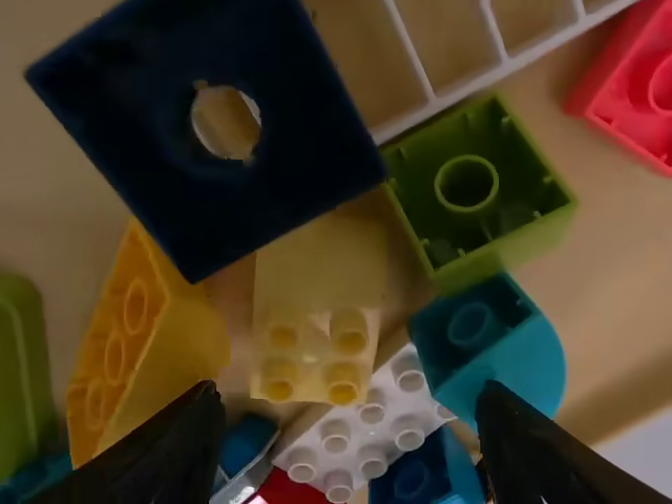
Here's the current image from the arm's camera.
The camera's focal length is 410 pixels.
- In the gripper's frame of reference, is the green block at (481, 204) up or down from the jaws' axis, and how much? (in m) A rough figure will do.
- 0.04 metres up.
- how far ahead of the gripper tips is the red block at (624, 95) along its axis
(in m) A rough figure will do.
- 0.03 metres.
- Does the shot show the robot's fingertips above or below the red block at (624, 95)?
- Below.
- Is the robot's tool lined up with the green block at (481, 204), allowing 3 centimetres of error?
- No.
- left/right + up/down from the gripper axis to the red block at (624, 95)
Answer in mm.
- 62 millimetres to the right, 65 millimetres up.
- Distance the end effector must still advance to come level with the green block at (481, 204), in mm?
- 12 millimetres.
